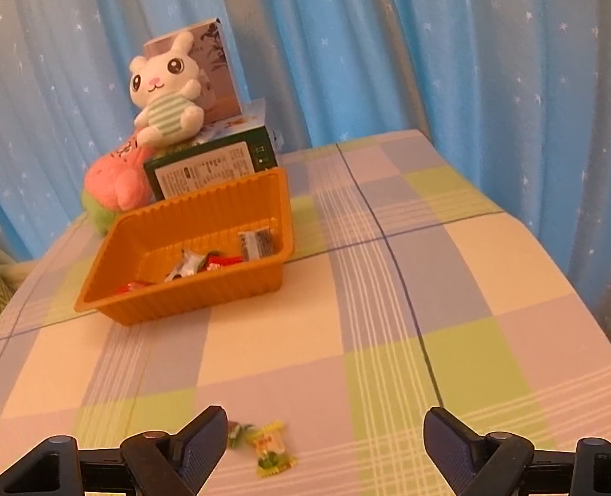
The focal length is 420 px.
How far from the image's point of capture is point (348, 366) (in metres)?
0.376

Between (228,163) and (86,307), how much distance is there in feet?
1.036

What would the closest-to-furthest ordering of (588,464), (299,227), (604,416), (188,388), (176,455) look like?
(588,464), (176,455), (604,416), (188,388), (299,227)

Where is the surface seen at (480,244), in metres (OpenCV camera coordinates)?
(0.206, -0.009, 0.480)

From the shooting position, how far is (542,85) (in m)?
0.753

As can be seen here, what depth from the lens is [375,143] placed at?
833mm

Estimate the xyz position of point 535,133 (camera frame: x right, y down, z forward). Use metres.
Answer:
(0.488, -0.265, 0.812)

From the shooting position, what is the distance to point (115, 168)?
735mm

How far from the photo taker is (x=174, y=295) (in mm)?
470

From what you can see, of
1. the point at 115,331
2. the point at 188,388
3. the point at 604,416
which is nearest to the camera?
the point at 604,416

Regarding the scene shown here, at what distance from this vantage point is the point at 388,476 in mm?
275

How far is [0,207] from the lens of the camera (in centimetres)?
131.5

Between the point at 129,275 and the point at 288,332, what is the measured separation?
0.933 ft

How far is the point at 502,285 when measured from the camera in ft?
1.360

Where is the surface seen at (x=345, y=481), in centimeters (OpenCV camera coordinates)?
(2.8, 16.9, 27.9)

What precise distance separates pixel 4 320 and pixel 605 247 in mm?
1409

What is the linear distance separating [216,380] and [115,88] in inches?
34.71

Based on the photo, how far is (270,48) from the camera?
0.808m

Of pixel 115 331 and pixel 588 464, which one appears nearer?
pixel 588 464

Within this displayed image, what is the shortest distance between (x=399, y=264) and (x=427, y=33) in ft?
1.902

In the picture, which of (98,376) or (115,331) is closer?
(98,376)

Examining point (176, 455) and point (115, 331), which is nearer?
point (176, 455)

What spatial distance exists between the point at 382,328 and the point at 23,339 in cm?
53.6
